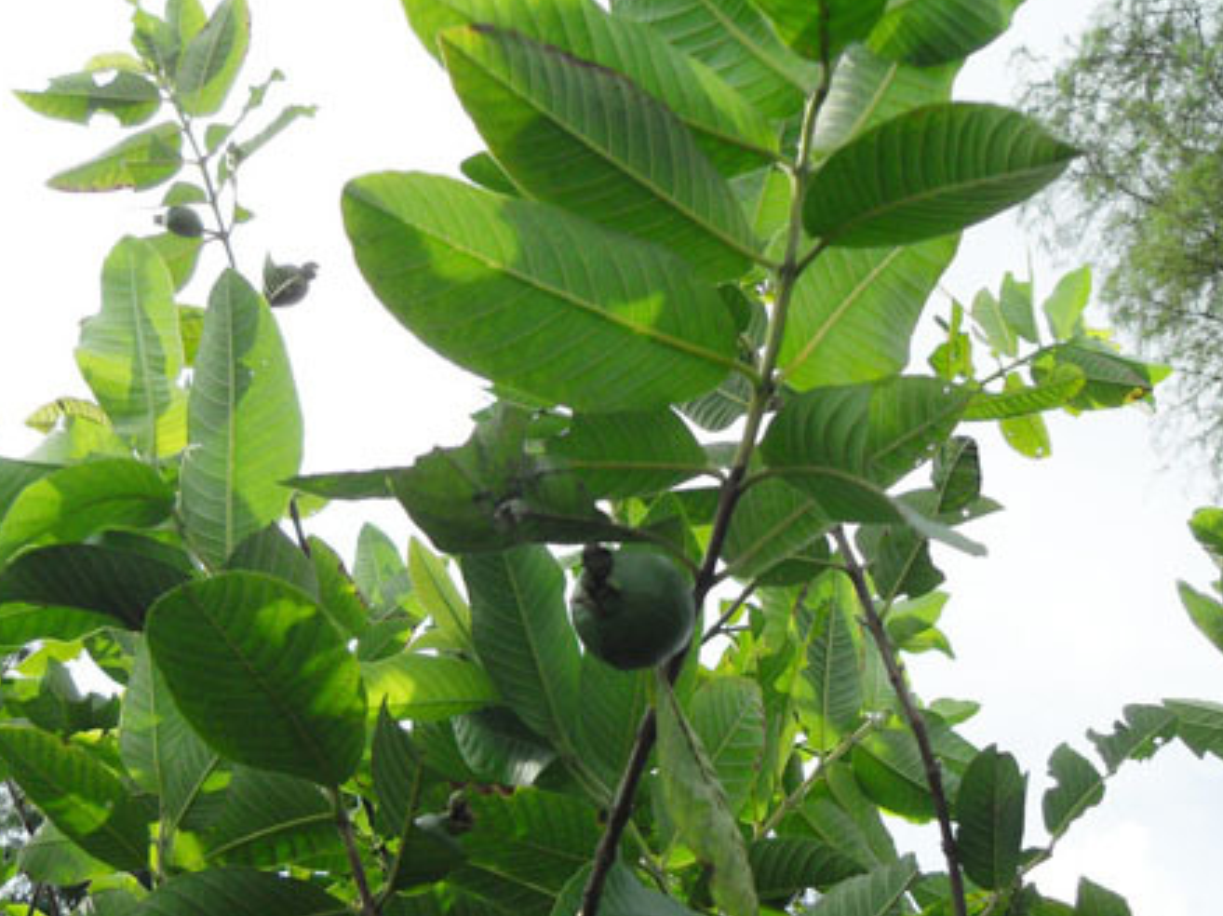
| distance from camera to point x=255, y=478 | 559 mm |
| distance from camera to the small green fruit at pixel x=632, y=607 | 460 mm |
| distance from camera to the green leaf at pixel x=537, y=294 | 440 mm |
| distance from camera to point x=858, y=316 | 499 mm |
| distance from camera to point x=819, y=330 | 499 mm |
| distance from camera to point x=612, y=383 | 459 mm |
